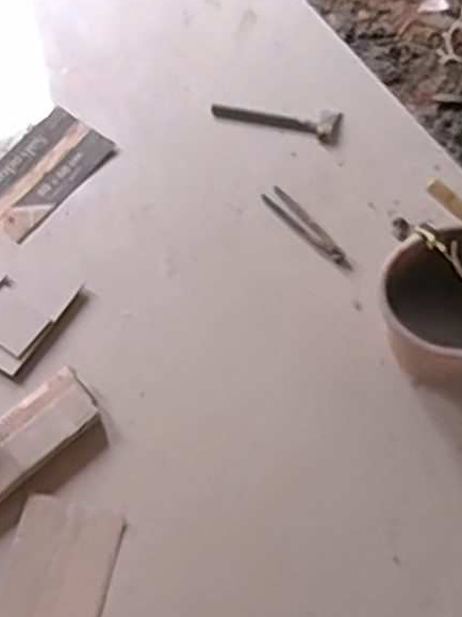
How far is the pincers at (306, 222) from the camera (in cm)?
160.1
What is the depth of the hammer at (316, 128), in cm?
173.5
